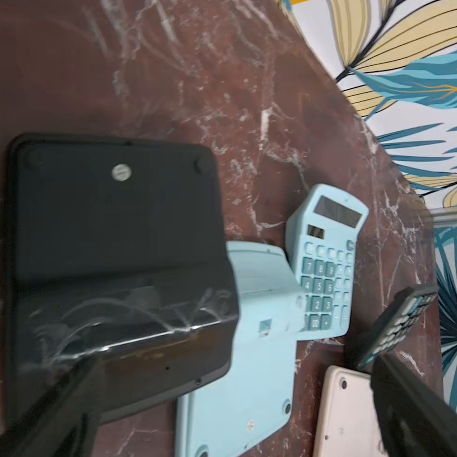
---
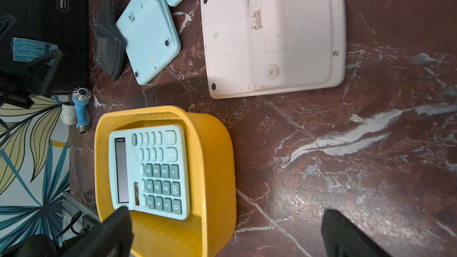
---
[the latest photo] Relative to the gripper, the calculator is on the left.
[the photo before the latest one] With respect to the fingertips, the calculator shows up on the right side of the frame.
